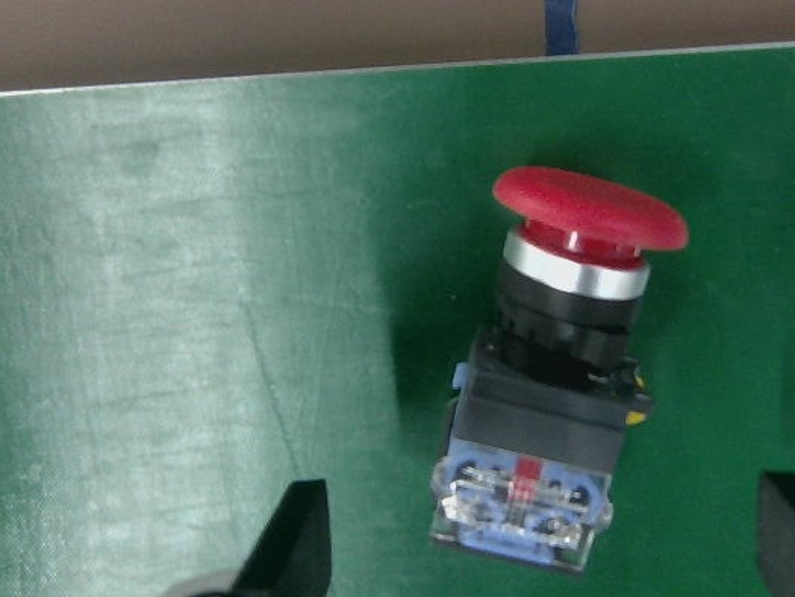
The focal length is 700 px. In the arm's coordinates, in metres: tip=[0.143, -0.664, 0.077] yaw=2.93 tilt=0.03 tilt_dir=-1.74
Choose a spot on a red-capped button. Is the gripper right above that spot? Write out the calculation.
Red-capped button: at (579, 214)
Where the gripper would land: (538, 490)
Offset right in the picture ~ 0.010 m
Offset up in the picture ~ 0.063 m
Picture right, in the arm's axes = (cos(yaw), sin(yaw)) = (cos(2.93), sin(2.93)) = (-0.978, 0.210)
Picture up, in the arm's axes = (-sin(yaw), cos(yaw)) = (-0.210, -0.978)
Move = offset right * picture right + offset up * picture up = 0.010 * (-0.978, 0.210) + 0.063 * (-0.210, -0.978) = (-0.023, -0.060) m
Target = tip + move = (0.143, -0.664) + (-0.023, -0.060) = (0.120, -0.724) m
Length of the move = sqrt((-0.023)**2 + (-0.060)**2) = 0.064 m
Lined up (within 0.02 m)? 0.064 >= 0.02, so no
